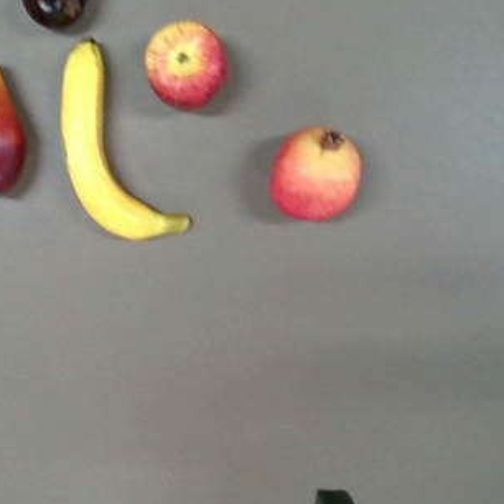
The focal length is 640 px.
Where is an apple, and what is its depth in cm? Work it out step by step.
Pixel: (317, 172)
Edges: (316, 127), (316, 219)
Span in pixels = 219 - 127 = 92 px
Actual span ≈ 7.6 cm
Depth = focal length × actual span / span in pixels = 640 × 7.6 / 92 = 52.9 cm
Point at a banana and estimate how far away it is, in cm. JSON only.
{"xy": [104, 200], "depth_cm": 57.4}
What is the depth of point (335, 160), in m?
0.515
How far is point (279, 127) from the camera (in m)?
0.586
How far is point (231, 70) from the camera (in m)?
0.582
